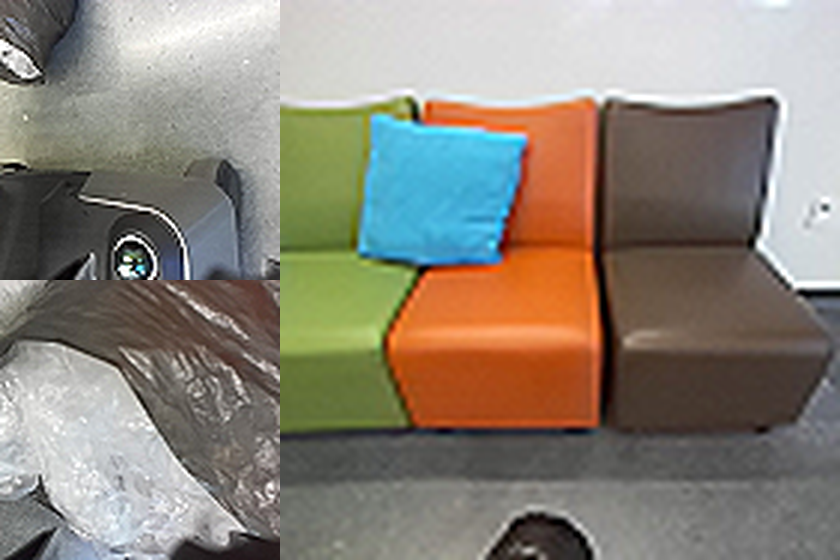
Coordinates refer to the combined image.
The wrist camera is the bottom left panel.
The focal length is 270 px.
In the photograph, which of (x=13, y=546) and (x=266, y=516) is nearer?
(x=266, y=516)

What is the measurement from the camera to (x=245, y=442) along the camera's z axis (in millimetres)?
152

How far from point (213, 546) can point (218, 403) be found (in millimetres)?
70

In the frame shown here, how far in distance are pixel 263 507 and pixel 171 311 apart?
113mm

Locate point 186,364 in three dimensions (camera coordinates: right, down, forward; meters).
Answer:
(0.022, -0.027, 0.136)

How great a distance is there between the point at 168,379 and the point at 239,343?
0.052 metres

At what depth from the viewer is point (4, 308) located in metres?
0.279

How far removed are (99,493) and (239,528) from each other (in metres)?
0.094

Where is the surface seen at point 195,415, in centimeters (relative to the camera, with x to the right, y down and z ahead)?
(2.7, -0.2, 14.1)

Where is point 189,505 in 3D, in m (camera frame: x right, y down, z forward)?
(0.025, 0.044, 0.145)

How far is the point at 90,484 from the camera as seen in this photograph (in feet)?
0.439

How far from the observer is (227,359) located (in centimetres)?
14.7

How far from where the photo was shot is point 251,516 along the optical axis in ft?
0.500

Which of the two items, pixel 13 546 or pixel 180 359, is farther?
pixel 13 546

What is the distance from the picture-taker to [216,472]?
0.146 m

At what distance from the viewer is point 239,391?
0.490 feet

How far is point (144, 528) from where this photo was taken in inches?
5.83

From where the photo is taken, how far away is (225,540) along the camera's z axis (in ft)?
0.462

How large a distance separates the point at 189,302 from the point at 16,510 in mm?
324

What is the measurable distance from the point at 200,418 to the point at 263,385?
0.042m
